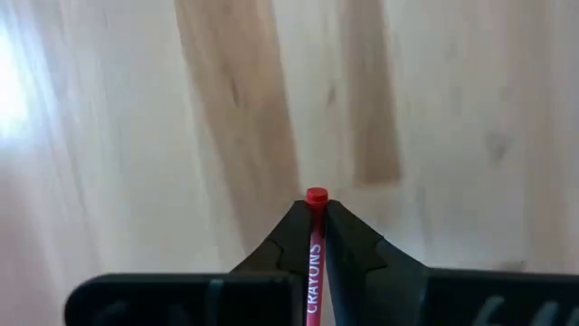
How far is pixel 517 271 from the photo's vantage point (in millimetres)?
121

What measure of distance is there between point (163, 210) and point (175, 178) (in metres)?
0.017

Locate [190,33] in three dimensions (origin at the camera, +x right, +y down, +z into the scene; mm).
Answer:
(-44, -58, 128)

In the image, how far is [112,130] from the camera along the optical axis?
0.139m

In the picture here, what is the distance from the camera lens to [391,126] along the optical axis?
0.121m

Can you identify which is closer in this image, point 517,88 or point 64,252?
point 517,88

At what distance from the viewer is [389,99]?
12.0 centimetres

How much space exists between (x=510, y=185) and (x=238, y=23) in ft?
0.431

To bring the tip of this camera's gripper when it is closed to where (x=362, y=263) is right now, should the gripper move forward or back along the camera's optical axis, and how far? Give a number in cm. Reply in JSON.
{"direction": "back", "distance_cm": 4.7}

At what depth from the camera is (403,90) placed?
0.119 meters

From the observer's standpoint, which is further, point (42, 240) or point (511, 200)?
point (42, 240)

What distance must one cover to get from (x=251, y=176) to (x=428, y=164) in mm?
76

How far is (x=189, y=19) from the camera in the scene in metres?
0.127

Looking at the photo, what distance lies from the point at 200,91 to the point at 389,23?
85 mm

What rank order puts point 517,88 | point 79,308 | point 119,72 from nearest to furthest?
point 79,308
point 517,88
point 119,72

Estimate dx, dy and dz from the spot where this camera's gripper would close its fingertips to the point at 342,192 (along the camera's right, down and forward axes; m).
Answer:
(0.012, -0.007, 0.018)

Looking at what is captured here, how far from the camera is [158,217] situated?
141mm

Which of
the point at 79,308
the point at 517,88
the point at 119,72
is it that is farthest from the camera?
the point at 119,72

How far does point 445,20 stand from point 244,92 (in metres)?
0.086

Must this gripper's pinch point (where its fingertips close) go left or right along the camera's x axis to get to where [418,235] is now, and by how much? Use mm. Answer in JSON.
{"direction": "right", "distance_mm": 44}

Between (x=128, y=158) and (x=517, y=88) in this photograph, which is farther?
(x=128, y=158)

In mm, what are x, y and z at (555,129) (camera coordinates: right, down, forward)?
(103, -14, 113)

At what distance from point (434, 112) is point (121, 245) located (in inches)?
6.23

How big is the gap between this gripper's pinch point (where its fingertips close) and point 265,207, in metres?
0.032

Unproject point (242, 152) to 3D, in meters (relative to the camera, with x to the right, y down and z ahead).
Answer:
(-0.022, -0.006, 0.131)

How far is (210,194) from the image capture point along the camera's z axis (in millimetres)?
136

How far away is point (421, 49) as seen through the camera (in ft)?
0.381
